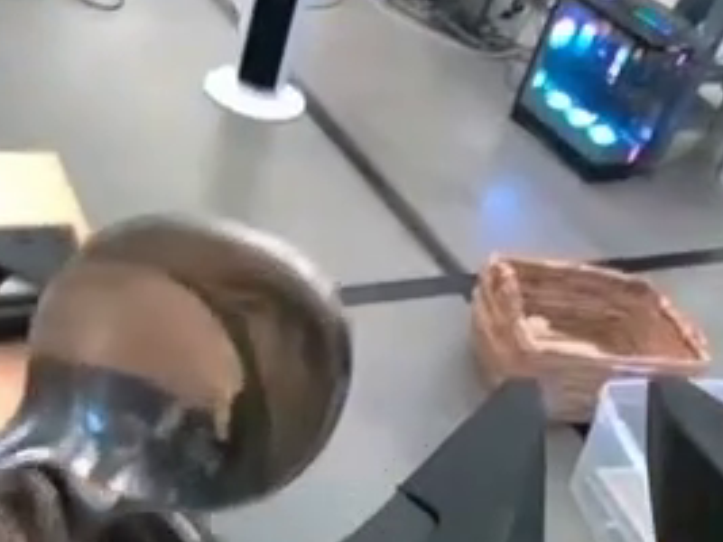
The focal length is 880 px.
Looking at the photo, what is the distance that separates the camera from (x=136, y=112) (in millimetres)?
2525

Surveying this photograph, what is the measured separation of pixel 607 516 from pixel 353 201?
3.822 ft

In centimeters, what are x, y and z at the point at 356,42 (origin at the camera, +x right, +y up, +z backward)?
(-0.6, 86.3, -338.1)

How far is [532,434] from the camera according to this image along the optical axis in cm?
8.6

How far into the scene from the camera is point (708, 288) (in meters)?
2.557

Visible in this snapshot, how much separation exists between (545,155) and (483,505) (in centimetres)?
304.3

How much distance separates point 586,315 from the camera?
201.2 centimetres

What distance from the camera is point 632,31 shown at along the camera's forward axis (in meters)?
2.766

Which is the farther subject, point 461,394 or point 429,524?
point 461,394

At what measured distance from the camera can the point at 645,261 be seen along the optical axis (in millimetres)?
2585

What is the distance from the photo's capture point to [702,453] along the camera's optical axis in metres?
0.081

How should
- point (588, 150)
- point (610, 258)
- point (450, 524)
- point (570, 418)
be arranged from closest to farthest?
point (450, 524), point (570, 418), point (610, 258), point (588, 150)

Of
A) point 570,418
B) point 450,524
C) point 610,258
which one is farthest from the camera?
point 610,258

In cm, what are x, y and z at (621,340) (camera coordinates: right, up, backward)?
(61.2, -16.2, -200.1)

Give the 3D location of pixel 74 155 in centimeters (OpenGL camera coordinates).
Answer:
(-67.4, 27.7, -226.5)

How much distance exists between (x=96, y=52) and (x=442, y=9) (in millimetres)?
1647

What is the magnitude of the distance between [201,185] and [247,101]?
20.40 inches

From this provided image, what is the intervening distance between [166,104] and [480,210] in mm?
938

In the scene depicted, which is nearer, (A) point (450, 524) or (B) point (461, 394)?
(A) point (450, 524)

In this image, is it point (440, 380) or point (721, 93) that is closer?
point (440, 380)

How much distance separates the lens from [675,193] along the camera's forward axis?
10.047 feet

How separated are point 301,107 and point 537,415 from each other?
2.766 m

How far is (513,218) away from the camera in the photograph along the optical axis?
259.3 centimetres
